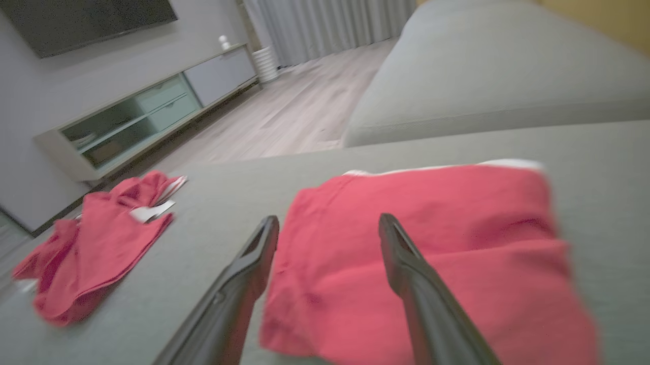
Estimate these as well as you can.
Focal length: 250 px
<question>How far back from the low cabinet seen at (152, 116) is point (353, 62) along the optical axis? In centimetres, please.</question>
<answer>69.8 cm</answer>
<question>How far away does the folded garment seen at (457, 244) sit from the point where this was shot? In centimetres, please.</question>
<answer>14.3 cm</answer>
<question>Which is closer to where the photo was taken from, point (321, 35) or point (545, 159)?</question>
<answer>Point (545, 159)</answer>
<question>Check whether point (576, 27) lies at a greater depth than point (357, 245).</question>
<answer>Yes</answer>
<question>Need depth of point (368, 96) from the camera. In centimetres, please.</question>
<answer>59.2 cm</answer>
<question>How far into the scene is point (242, 38), counting from the camera? In centimetres, please.</question>
<answer>294.8 cm</answer>
